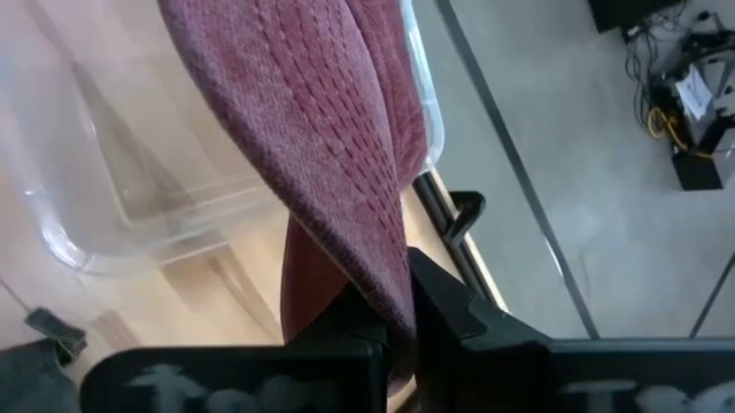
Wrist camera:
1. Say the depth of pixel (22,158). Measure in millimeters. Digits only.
280
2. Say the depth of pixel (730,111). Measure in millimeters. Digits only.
2592
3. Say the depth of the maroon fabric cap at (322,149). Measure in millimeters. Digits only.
72
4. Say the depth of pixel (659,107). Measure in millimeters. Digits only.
2452
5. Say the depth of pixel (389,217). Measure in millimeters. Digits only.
83
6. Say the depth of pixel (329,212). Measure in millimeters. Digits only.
68
